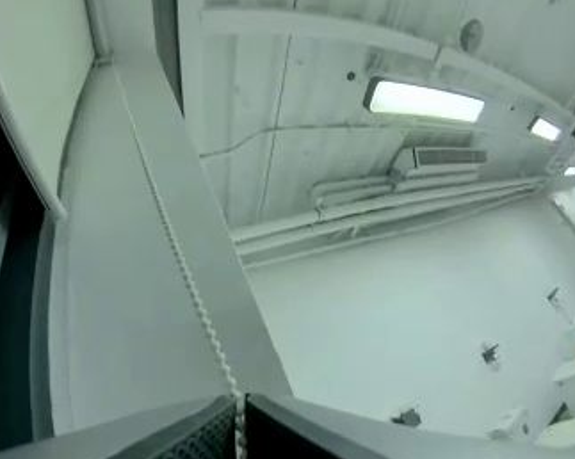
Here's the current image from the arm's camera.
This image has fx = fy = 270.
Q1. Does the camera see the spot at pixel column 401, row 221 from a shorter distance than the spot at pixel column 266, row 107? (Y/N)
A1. N

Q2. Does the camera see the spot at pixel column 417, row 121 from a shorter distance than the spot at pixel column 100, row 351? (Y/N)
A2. N

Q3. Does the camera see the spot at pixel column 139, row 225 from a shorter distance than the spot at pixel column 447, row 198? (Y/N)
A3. Y

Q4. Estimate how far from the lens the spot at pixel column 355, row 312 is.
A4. Roughly 2.14 meters.

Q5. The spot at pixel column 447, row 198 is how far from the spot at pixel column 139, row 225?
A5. Close to 3.18 meters.

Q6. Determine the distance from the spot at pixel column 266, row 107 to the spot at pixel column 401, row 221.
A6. Roughly 1.91 meters in a straight line.

